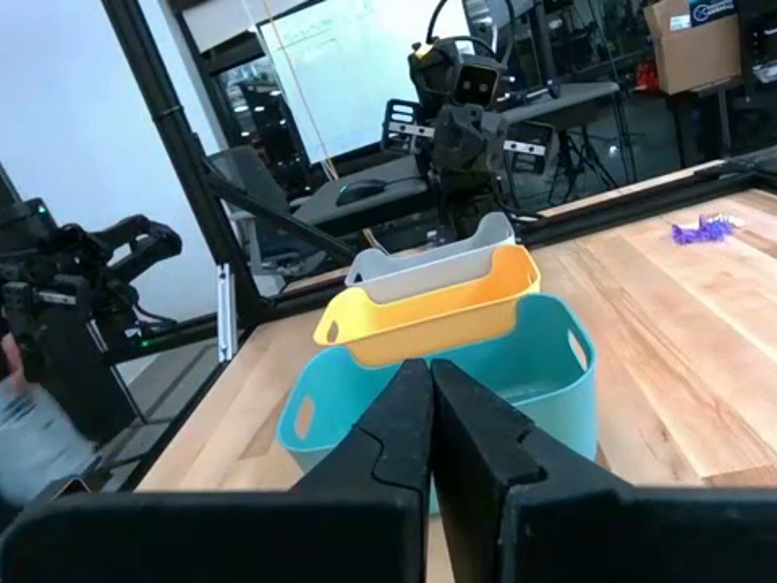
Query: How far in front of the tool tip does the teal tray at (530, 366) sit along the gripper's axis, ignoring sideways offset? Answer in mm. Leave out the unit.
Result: 275
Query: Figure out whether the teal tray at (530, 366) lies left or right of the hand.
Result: right
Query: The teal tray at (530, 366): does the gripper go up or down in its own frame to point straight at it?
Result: down
